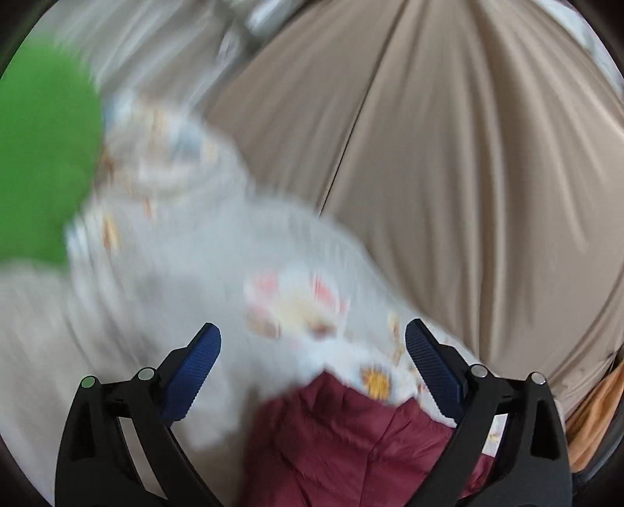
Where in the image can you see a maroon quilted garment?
(343, 436)

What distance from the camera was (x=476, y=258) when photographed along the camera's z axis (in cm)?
43.9

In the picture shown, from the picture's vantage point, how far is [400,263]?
0.53 metres

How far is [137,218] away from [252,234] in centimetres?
22.0

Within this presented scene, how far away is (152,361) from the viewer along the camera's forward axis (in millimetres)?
186

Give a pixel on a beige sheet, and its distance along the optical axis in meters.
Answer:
[448,155], 0.404 meters

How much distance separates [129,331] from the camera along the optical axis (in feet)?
0.63

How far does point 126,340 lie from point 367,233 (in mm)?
506

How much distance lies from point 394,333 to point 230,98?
689mm

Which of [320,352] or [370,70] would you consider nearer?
[320,352]

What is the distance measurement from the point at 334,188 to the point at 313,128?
0.15 meters

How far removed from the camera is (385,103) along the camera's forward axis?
0.42 metres

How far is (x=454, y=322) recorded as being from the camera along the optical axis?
0.52 metres

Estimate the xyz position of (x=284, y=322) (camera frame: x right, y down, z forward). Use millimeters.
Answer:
(-40, 104, 357)

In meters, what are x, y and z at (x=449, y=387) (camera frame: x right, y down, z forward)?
(0.050, 0.048, 0.066)

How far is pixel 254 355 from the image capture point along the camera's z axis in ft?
0.92

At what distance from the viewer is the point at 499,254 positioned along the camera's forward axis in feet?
1.34

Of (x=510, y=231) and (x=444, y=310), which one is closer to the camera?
(x=510, y=231)

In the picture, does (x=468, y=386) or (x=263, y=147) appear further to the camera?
(x=263, y=147)

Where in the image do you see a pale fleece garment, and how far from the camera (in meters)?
(218, 249), 0.391 meters
